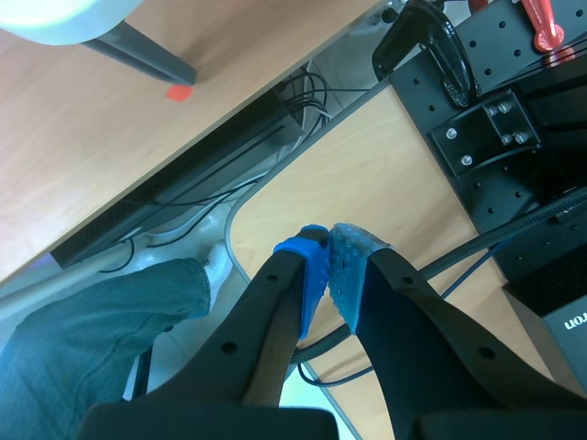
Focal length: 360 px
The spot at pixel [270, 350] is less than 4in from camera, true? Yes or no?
yes

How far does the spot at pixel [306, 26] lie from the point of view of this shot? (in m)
around 0.364m

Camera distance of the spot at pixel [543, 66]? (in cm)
around 33.2cm

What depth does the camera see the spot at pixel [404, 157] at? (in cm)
around 37.1cm

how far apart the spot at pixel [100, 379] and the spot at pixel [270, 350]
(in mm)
around 885mm

